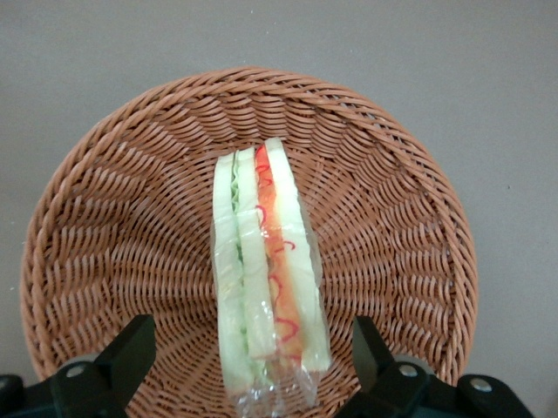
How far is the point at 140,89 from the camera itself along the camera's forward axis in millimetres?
255

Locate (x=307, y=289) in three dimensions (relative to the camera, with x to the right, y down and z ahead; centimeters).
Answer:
(1.2, 3.5, 15.6)

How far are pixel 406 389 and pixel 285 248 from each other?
3.37 inches

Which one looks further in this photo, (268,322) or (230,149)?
(230,149)

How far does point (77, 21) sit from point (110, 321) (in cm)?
22.7

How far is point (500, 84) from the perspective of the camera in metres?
0.26

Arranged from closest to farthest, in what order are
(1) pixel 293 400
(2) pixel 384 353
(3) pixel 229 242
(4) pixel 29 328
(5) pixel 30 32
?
(2) pixel 384 353 → (1) pixel 293 400 → (3) pixel 229 242 → (4) pixel 29 328 → (5) pixel 30 32

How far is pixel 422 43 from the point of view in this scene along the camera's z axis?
0.847ft

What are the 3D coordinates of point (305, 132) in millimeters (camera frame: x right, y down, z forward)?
(17, -56, 233)

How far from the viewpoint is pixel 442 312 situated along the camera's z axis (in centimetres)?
22.7

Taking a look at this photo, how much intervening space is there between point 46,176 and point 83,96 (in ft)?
0.22

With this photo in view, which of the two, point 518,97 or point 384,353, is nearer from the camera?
point 384,353

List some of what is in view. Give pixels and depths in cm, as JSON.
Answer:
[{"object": "sandwich", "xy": [265, 270], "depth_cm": 16.1}, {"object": "basket", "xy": [113, 217], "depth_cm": 24.5}]

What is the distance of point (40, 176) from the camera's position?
0.851 feet

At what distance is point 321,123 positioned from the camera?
0.724ft

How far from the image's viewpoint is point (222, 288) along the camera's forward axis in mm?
161

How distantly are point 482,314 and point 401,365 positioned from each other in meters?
0.21

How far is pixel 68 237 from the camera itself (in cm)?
22.3
